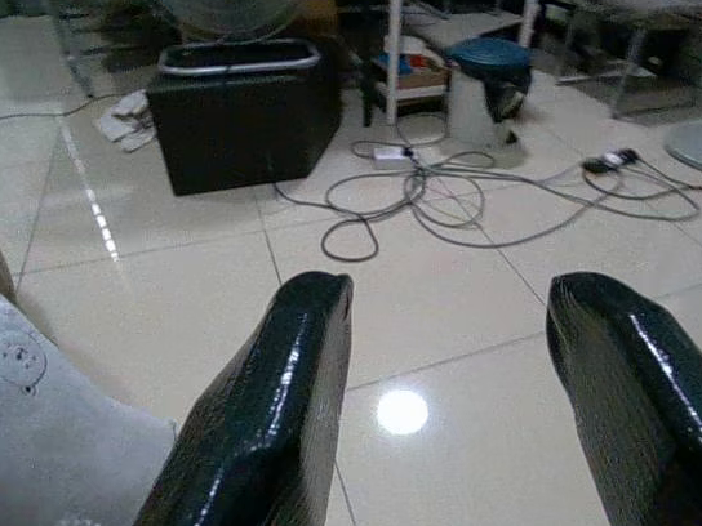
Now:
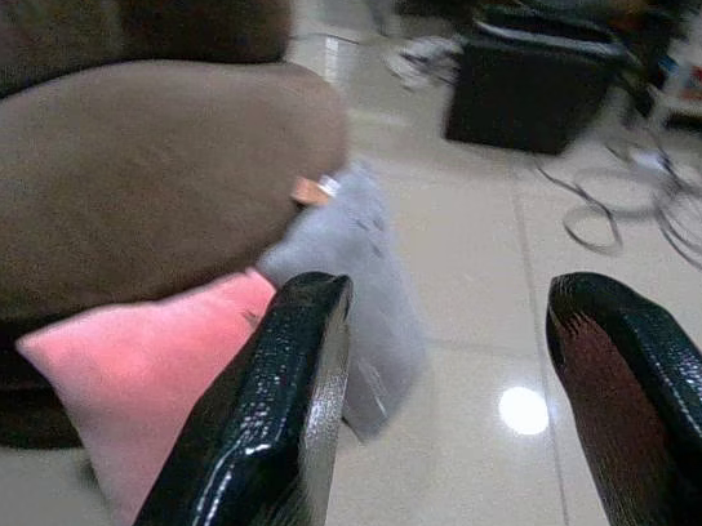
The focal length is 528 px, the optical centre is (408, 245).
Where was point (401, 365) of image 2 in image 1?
[122, 494]
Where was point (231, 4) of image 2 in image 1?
out of view
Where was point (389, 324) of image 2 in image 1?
[79, 459]
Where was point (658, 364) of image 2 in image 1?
on the gripper
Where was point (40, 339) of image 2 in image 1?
out of view
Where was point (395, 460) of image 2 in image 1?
out of view
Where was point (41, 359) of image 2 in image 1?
out of view
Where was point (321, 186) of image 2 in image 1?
out of view
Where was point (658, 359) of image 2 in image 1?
on the gripper
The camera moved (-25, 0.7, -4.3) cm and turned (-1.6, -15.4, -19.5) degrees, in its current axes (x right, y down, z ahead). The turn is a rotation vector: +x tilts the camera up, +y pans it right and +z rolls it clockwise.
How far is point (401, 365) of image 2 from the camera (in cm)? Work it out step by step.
In image 1: (122, 494)
Lens distortion: small
Without the rotation = (122, 494) rotated by (1.6, 15.4, 19.5) degrees = (231, 376)
Disparity in x = 231 − 401 = -170 px
Pixels from centre = 231 − 408 = -177 px
Depth = (focal length × move right − pixels from centre × move ahead) / disparity = (528 × (-25) − (-177) × (-4.3)) / (-170) = (-13200 − 761.1) / (-170) = -13961.1 / (-170) = 82.1 cm
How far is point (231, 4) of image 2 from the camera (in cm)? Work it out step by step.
In image 1: out of view, so can't triangulate
Depth by eye ≈ 95.6 cm
